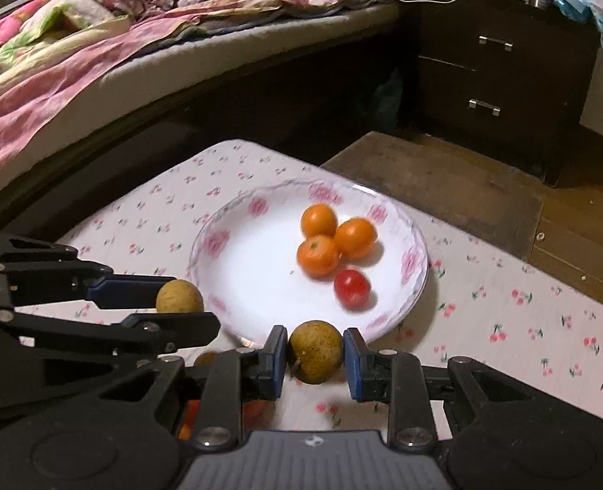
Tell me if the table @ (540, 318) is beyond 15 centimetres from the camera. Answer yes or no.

Yes

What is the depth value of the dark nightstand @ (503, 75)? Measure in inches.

28.3

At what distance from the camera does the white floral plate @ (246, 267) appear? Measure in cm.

28.4

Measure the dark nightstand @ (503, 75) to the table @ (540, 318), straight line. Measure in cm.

79.4

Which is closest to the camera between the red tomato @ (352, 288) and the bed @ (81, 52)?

red tomato

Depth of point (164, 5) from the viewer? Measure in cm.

84.6

